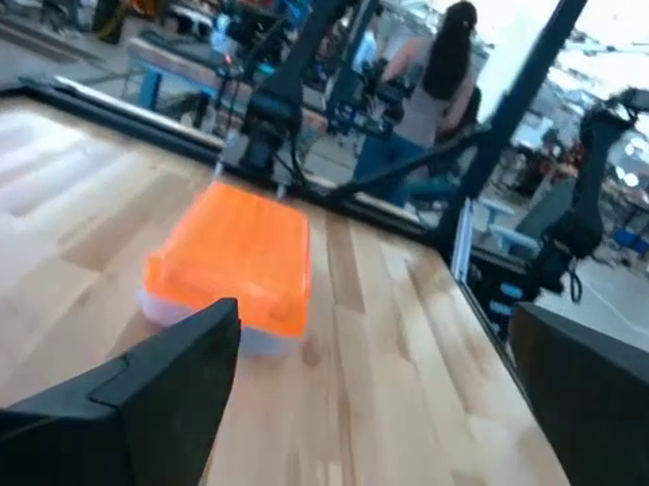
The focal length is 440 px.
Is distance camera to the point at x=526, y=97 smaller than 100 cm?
Yes

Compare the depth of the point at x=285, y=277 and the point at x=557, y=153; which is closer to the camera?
The point at x=285, y=277

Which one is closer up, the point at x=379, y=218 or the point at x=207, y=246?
The point at x=207, y=246

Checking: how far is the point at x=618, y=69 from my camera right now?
304.4 cm

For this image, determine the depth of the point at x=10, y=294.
33.5 cm

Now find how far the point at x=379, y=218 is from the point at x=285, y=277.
45.3 cm

